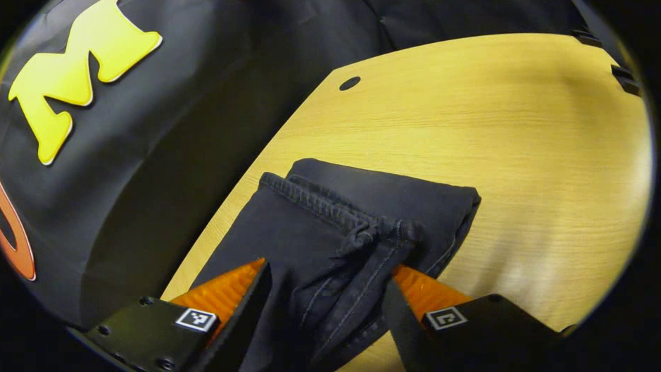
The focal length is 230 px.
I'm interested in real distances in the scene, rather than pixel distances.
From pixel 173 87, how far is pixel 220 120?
0.135m

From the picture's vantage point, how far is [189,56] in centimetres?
32.3

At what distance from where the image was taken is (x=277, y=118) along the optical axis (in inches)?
20.46

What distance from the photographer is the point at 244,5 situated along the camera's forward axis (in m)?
0.365

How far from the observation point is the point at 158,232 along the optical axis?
0.349 m

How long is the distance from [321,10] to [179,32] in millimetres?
459

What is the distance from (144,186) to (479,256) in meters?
0.500

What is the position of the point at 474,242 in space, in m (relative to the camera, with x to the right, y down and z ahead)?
(0.110, 0.051, 0.143)

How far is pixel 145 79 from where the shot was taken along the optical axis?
27.4 cm

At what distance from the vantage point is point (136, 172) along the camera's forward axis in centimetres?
30.4

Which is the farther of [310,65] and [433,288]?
[310,65]

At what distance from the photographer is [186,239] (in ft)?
1.314

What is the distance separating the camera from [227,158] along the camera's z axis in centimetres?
44.7

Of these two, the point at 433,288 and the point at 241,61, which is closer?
the point at 433,288

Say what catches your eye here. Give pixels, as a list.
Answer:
- plain light wooden counter [512,124]

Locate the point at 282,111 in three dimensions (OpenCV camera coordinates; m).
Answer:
(-0.121, -0.210, 0.528)

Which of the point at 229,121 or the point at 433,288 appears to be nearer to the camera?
the point at 433,288
